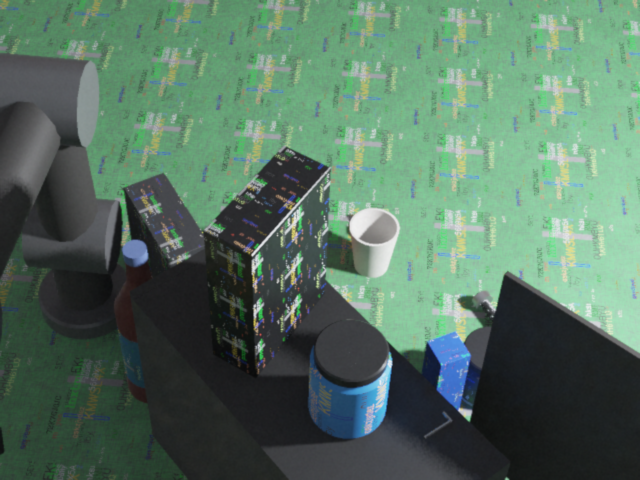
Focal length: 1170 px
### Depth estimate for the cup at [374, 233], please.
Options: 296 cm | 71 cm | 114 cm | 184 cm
184 cm

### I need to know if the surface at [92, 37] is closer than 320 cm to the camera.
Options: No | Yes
Yes

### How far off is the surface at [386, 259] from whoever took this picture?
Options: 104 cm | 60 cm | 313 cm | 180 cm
180 cm

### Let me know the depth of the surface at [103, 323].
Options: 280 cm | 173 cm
173 cm

